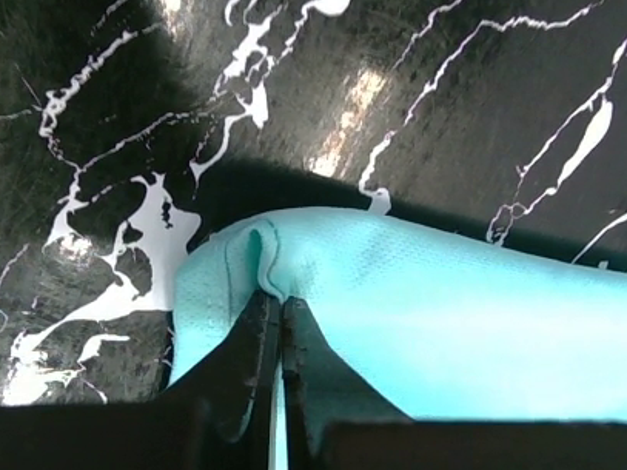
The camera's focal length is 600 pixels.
Is the spot at (x=549, y=270) nearer the camera than the spot at (x=201, y=100), or is it the reverse? Answer in a sentence.
Depth-wise, of the spot at (x=549, y=270) and the spot at (x=201, y=100), the nearer is the spot at (x=201, y=100).
Can you tell how much farther the camera is from the spot at (x=378, y=185) than from the spot at (x=91, y=216)? Answer in a sentence.
In this image, the spot at (x=378, y=185) is behind the spot at (x=91, y=216) by roughly 28 millimetres.
Depth to the spot at (x=207, y=168), please. Answer in a sentence.
The spot at (x=207, y=168) sits 136 millimetres from the camera.
Report the point-to-point distance between the spot at (x=287, y=236) and the spot at (x=201, y=100). Answer in a sentence.
A straight line from the spot at (x=287, y=236) to the spot at (x=201, y=100) would be 38 millimetres long.
Depth of the spot at (x=236, y=110) from the viewer? Answer in a sentence.
The image puts the spot at (x=236, y=110) at a depth of 131 millimetres.
Could you check if the spot at (x=287, y=236) is closer to the camera than 60 millimetres?
Nope.
